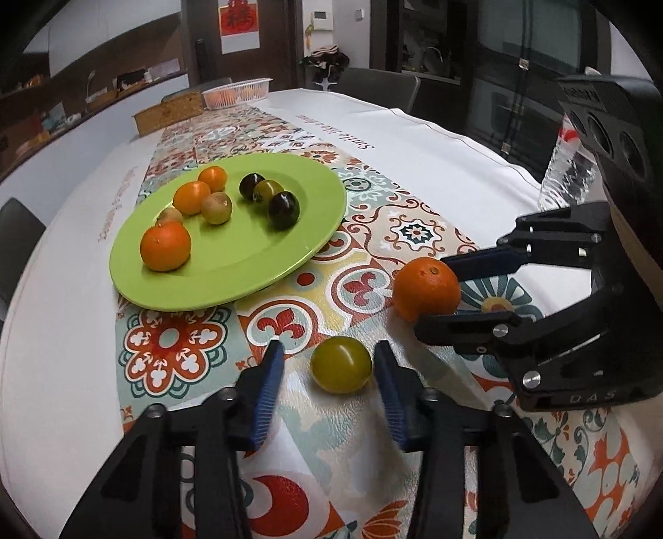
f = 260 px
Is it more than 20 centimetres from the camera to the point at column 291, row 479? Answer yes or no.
No.
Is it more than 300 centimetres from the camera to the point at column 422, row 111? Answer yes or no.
No.
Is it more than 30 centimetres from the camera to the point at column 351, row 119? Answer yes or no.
Yes.
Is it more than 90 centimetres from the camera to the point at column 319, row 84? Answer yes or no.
Yes.
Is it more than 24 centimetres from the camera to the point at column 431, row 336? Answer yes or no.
No.
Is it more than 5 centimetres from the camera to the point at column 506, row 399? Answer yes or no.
Yes.
